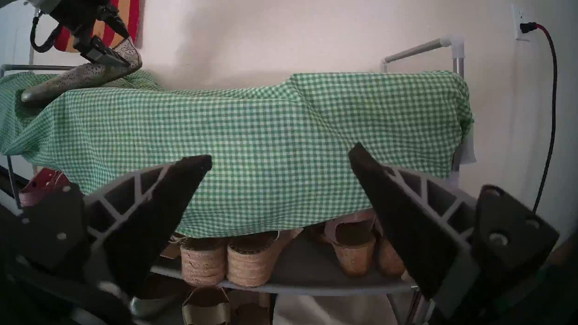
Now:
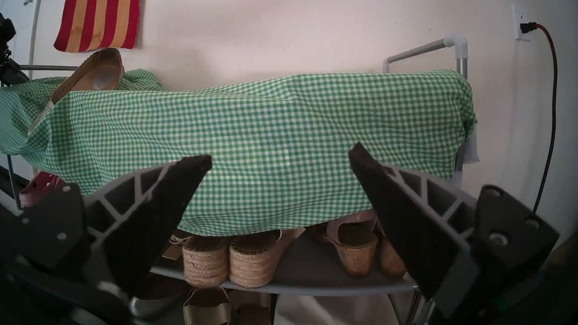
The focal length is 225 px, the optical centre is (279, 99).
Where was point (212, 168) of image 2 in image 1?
[212, 169]
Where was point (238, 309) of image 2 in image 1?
[237, 309]
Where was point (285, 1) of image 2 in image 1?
[284, 2]
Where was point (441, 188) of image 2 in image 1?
on the gripper
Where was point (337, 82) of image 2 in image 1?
[335, 82]
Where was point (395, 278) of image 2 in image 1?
[393, 278]
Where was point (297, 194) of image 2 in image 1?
[295, 195]
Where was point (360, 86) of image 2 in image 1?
[358, 85]
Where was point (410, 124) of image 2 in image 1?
[407, 124]
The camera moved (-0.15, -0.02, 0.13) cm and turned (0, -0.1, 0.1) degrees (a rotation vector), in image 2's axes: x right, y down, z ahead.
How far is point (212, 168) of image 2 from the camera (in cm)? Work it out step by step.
Match in image 1: (212, 169)
Lens distortion: small
With the camera's turn undone = (212, 169) rotated by (0, 0.1, -0.1) degrees = (213, 169)
Shift in x = 213 - 212 = 1 px, too small to triangulate
Depth by eye ≈ 23.5 cm
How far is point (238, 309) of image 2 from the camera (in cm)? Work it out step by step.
Match in image 1: (237, 309)
Lens distortion: too large to triangulate
Depth by eye ≈ 36.0 cm
